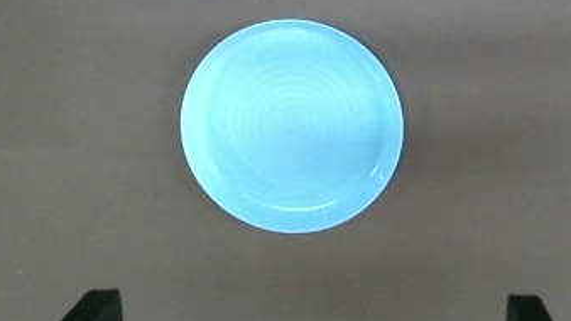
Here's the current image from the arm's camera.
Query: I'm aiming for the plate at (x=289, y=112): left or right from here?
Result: Left, no doubt.
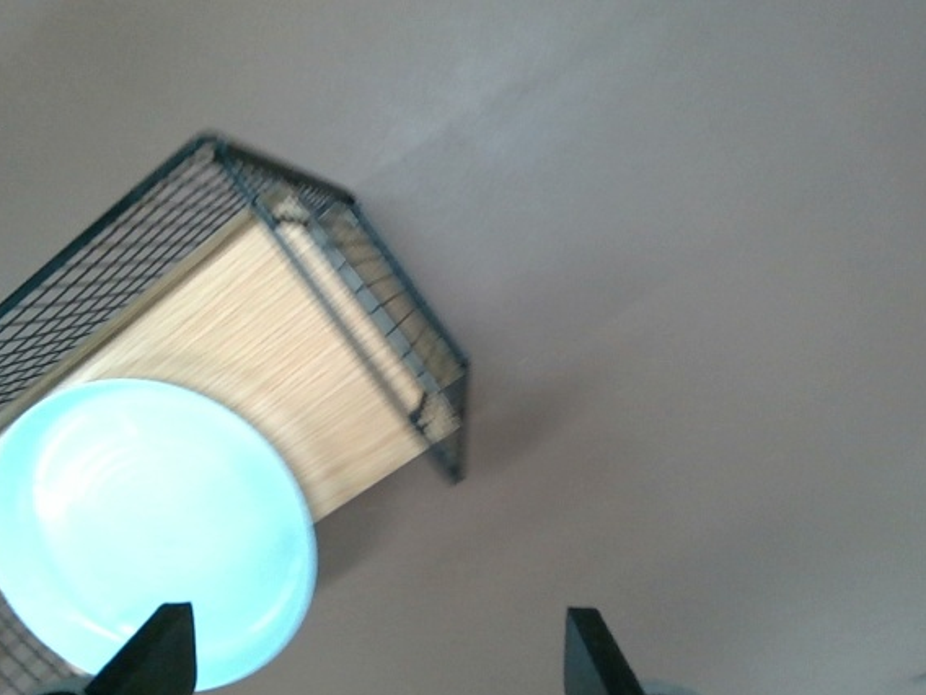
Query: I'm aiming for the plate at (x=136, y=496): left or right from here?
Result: Left, no doubt.
